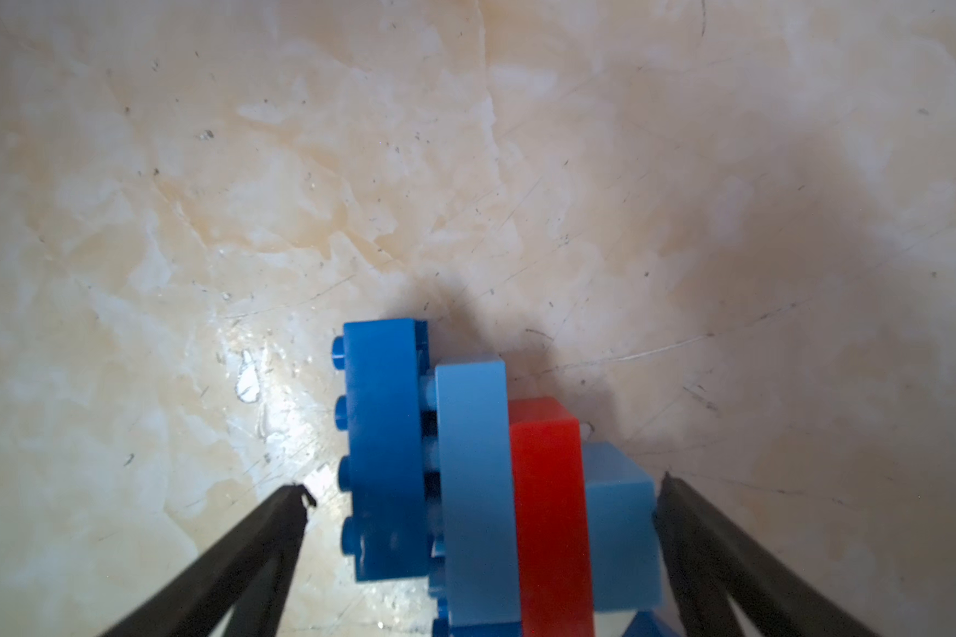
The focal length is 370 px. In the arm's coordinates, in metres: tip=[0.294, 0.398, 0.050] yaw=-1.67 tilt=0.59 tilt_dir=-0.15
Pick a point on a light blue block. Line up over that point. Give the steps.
Light blue block: at (476, 463)
Where the gripper would land: (478, 509)
Offset right in the image ≈ 0.000 m
Offset up in the image ≈ 0.011 m
Image right, in the arm's axes = (cos(yaw), sin(yaw)) = (cos(-1.67), sin(-1.67)) = (-0.099, -0.995)
Image up, in the arm's axes = (-sin(yaw), cos(yaw)) = (0.995, -0.099)
Move = offset right * image right + offset up * image up = 0.000 * (-0.099, -0.995) + 0.011 * (0.995, -0.099) = (0.011, -0.001) m
New position = tip + move = (0.294, 0.398) + (0.011, -0.001) = (0.305, 0.397) m
Length of the move = sqrt(0.011^2 + (-0.001)^2) = 0.011 m
Lined up to begin with (within 0.02 m)? 0.011 < 0.02, so yes
